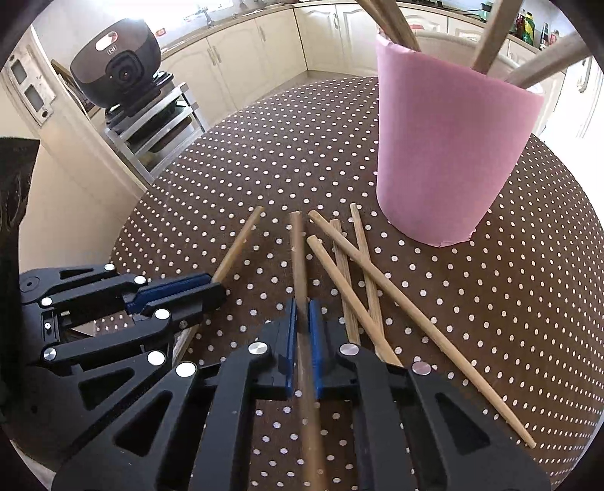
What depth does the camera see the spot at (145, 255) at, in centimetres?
17.4
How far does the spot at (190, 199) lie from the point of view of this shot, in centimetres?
19.0
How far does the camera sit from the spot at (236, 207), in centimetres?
17.5
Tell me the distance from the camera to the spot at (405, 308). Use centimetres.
11.5
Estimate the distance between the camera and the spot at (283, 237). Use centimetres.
15.6
